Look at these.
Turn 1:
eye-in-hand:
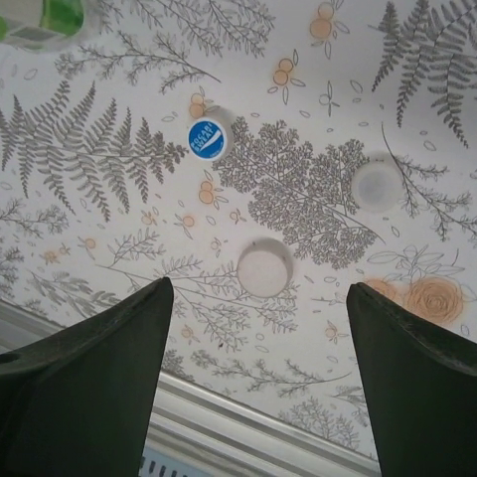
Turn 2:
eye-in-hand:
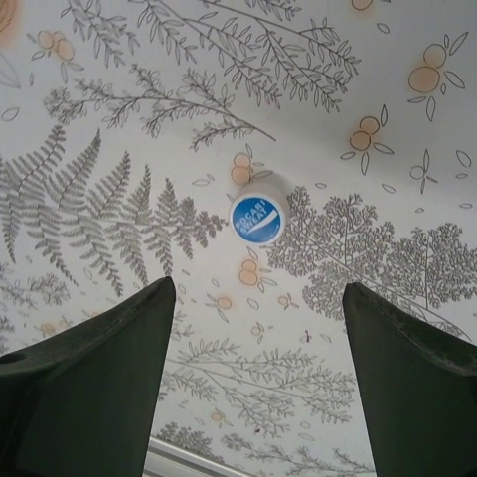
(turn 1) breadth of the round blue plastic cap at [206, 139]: 26 millimeters
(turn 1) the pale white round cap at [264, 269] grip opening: 40 millimeters
